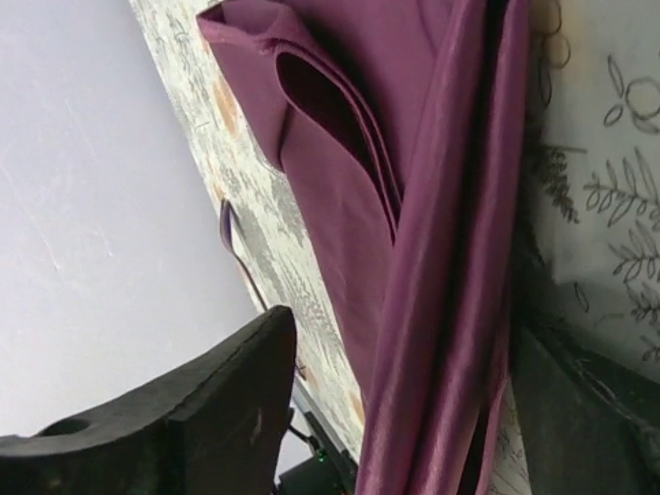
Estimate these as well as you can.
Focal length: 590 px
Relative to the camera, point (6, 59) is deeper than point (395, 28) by 25 in.
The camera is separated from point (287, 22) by 6 in.
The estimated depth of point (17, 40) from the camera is 30 in.
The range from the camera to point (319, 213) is 9 in.
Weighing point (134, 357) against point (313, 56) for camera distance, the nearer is point (313, 56).
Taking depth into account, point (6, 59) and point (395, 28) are 30 in apart.
